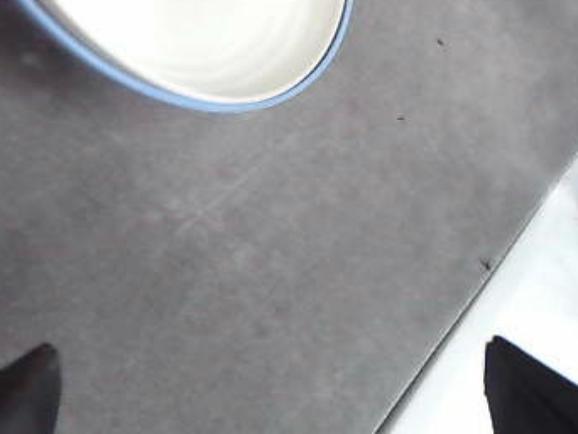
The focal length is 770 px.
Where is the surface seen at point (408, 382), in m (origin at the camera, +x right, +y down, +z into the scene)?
(0.065, 0.090, 0.426)

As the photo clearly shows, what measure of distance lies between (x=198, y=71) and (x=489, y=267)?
0.24 m

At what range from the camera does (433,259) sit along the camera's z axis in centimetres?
46.5

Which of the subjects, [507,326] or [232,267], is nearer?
[232,267]

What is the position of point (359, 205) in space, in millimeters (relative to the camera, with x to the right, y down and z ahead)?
(41, -7, 454)

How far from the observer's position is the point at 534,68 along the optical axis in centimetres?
57.8

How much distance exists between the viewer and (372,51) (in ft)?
1.65

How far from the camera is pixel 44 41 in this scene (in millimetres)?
388

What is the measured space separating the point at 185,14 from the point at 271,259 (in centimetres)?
13.9

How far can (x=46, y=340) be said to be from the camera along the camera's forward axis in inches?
13.44

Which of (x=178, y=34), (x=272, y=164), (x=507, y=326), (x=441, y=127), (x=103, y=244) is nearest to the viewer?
(x=178, y=34)

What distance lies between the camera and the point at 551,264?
1.669ft

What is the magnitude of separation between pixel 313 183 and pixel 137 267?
0.12m

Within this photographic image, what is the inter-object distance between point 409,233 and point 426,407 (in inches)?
3.98

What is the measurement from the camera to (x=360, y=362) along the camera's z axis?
1.366ft

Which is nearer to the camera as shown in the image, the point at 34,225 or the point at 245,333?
the point at 34,225

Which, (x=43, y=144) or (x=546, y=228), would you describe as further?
(x=546, y=228)

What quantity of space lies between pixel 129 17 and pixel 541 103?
35.5 centimetres

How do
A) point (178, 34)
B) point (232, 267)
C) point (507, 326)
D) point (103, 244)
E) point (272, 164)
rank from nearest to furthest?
point (178, 34) < point (103, 244) < point (232, 267) < point (272, 164) < point (507, 326)

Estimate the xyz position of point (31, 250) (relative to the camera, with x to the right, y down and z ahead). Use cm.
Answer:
(-11.8, 1.5, 35.1)

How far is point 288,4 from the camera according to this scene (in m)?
0.37

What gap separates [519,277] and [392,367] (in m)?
0.12

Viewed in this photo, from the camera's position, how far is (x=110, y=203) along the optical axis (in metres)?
0.38
